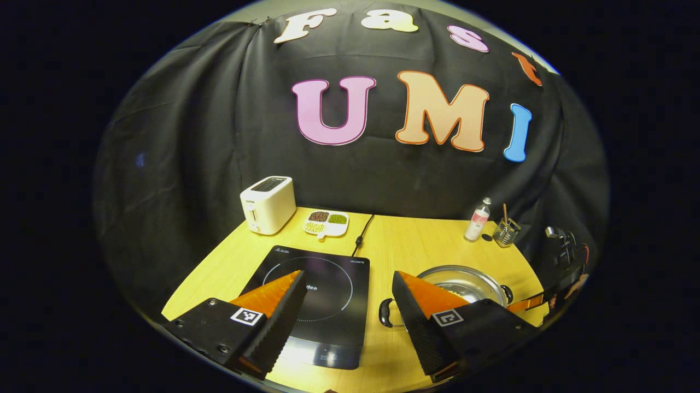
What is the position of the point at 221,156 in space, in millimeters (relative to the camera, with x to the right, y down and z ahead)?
(-585, -222, 601)

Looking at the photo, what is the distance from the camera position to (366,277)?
0.364 metres

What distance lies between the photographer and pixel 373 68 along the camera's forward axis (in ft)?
1.392

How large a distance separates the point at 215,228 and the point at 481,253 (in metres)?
1.128

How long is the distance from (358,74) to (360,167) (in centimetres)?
39.2

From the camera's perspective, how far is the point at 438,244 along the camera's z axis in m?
0.514

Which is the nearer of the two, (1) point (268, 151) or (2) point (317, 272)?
(2) point (317, 272)

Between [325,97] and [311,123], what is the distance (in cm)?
12.0

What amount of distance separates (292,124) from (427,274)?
68.9cm

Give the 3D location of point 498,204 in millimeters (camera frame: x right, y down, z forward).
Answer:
(650, 26, 569)

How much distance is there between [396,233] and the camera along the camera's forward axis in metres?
0.586

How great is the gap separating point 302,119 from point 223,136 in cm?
39.1

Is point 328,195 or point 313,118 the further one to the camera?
point 328,195

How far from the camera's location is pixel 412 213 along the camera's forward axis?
0.667m

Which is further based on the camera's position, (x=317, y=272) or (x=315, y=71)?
(x=315, y=71)

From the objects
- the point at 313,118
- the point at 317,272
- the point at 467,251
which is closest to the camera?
the point at 317,272

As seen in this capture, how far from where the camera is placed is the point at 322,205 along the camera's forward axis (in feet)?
2.341

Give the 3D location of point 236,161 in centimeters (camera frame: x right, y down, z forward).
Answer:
(-53.6, -20.2, 66.9)

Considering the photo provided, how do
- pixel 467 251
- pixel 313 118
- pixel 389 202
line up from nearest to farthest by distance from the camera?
pixel 467 251 < pixel 313 118 < pixel 389 202

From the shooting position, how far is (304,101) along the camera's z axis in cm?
52.5

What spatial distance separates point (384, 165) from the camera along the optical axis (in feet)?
1.956

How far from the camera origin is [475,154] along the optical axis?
1.649 feet

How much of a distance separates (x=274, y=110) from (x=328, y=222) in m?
0.542
